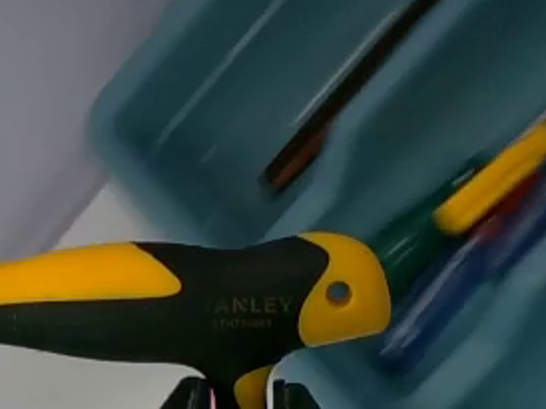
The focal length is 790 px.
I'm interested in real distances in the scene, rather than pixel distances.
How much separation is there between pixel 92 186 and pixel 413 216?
10.32 inches

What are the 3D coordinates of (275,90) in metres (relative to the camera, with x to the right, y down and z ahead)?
(0.001, -0.068, 0.491)

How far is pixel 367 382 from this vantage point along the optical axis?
0.36 meters

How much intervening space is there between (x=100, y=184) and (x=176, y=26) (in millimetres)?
161

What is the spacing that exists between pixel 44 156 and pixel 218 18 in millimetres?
169

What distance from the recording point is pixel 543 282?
1.075 ft

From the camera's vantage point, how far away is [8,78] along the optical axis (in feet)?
1.63

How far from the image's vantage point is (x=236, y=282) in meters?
0.12

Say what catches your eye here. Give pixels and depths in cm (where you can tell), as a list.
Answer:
- yellow-and-black T-handle hex key (170, 304): 12.3 cm
- dark hex key (367, 66)

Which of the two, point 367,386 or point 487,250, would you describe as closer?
point 367,386

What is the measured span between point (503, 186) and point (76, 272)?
303 millimetres

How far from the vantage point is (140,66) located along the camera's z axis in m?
0.46

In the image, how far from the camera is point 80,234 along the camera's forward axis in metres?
0.56

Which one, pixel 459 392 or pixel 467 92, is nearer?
pixel 459 392

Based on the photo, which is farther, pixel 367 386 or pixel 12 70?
pixel 12 70

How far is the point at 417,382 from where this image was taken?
0.38 m

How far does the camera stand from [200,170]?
48.5cm

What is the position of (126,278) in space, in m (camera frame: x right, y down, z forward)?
(-0.023, 0.012, 0.123)
